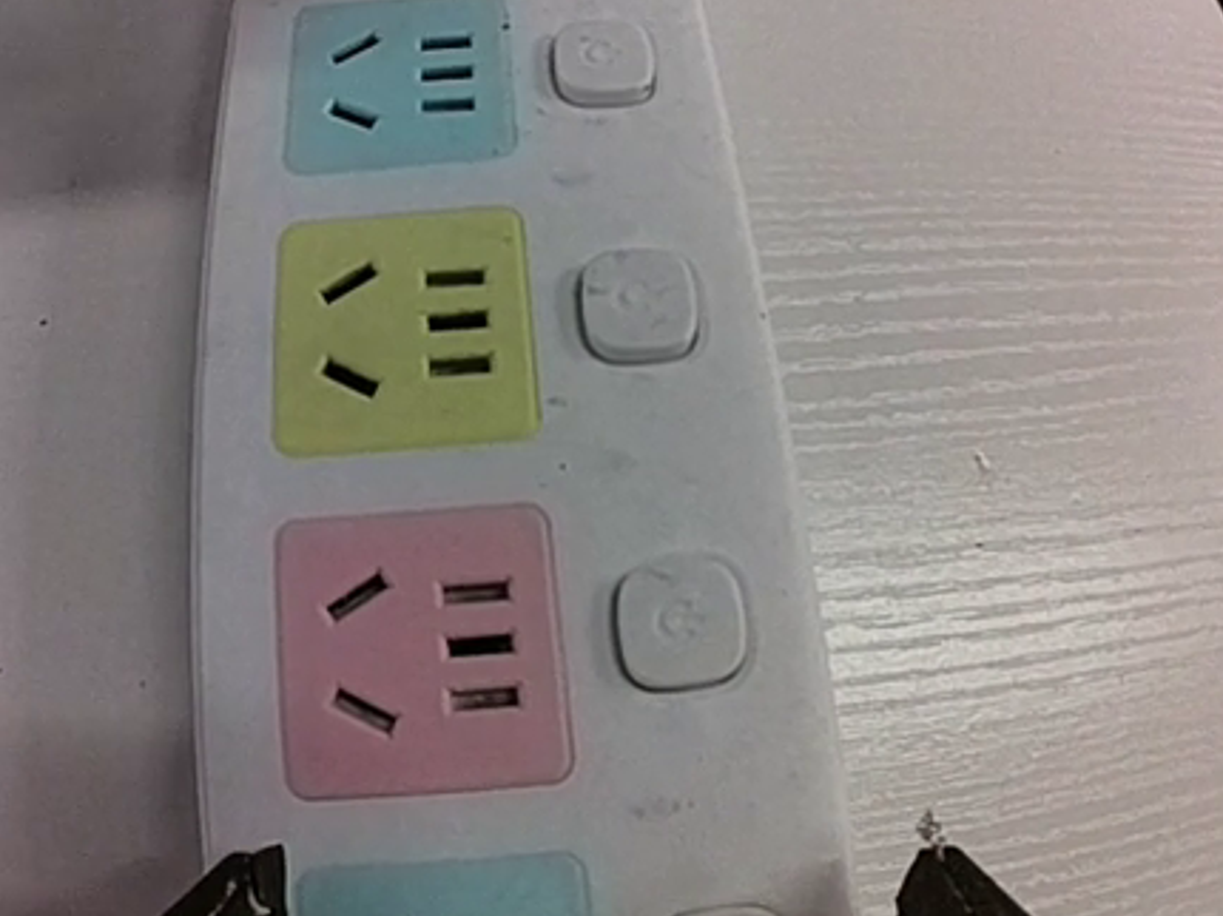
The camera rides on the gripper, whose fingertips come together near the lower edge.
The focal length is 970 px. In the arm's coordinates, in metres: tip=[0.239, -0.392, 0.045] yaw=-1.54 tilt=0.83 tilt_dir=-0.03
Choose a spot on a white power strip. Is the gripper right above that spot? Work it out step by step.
White power strip: at (519, 687)
Spot straight below the gripper: (588, 906)
Gap right in the image ≈ -0.008 m
Gap up in the image ≈ 0.026 m
Image right, in the arm's axes = (cos(yaw), sin(yaw)) = (cos(-1.54), sin(-1.54)) = (0.031, -1.000)
Image up, in the arm's axes = (-sin(yaw), cos(yaw)) = (1.000, 0.031)
Move = gap right * image right + gap up * image up = -0.008 * (0.031, -1.000) + 0.026 * (1.000, 0.031) = (0.026, 0.009) m
New position = tip + move = (0.239, -0.392) + (0.026, 0.009) = (0.265, -0.383) m
Length of the move = sqrt(0.026^2 + 0.009^2) = 0.028 m
Lined up (within 0.02 m)? 0.028 >= 0.02, so no
